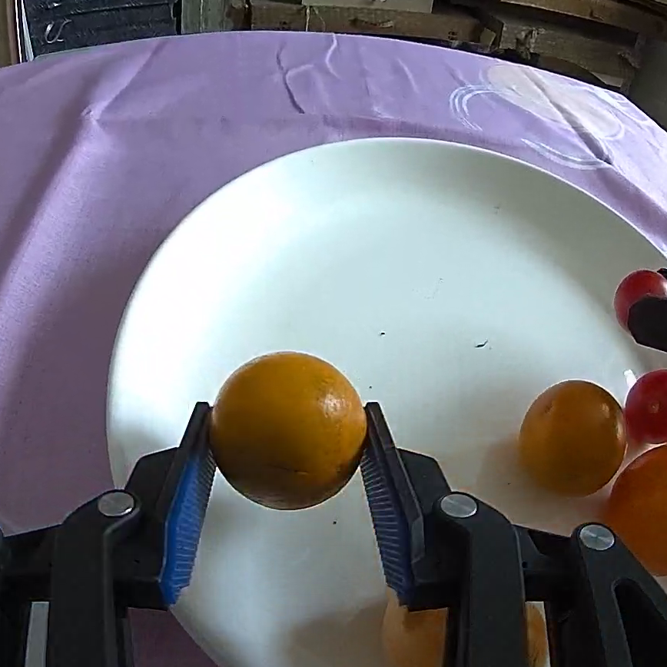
If every pixel's x is replaced by the image width minus x, which side of the yellow fruit located at (570,439) does the orange located at (288,426) land on, left or right? right
If this photo were flipped left-to-right, would the orange located at (288,426) be to the left or right of the yellow fruit located at (570,439)? right
